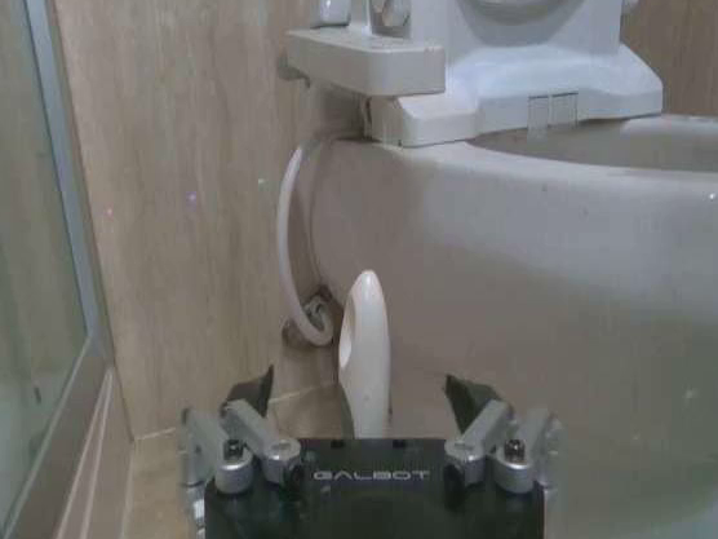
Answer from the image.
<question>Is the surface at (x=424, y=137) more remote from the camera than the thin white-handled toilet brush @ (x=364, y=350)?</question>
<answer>Yes.</answer>
